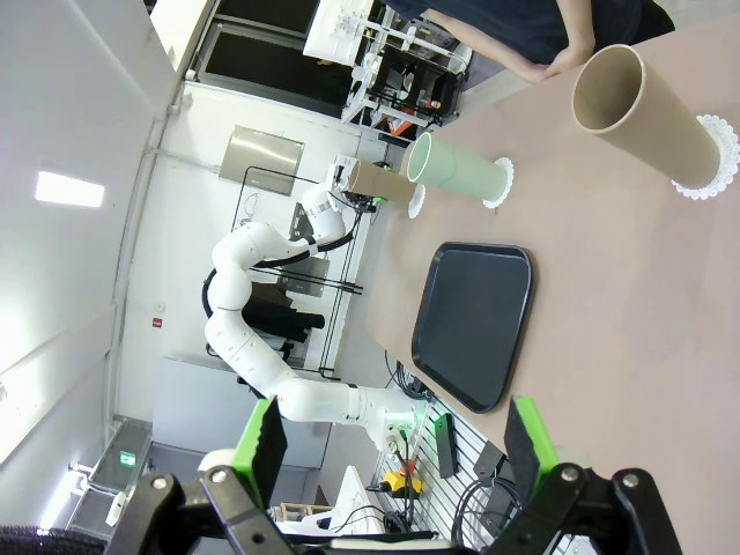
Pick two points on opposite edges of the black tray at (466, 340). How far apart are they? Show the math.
Real size ≈ 26.3 cm
Opposite edges: (452, 394), (489, 246)
Size in the image = √((489 - 452)² + (394 - 246)²) = 153 px
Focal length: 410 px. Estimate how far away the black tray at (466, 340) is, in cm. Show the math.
Distance = focal length × real size / size in the image = 410 × 26.3 / 153 = 70.5 cm
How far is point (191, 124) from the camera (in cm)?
409.1
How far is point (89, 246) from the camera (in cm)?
304.0
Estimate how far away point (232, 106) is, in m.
4.180
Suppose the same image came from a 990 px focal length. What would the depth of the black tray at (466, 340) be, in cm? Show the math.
Distance = focal length × real size / size in the image = 990 × 26.3 / 153 = 170.2 cm
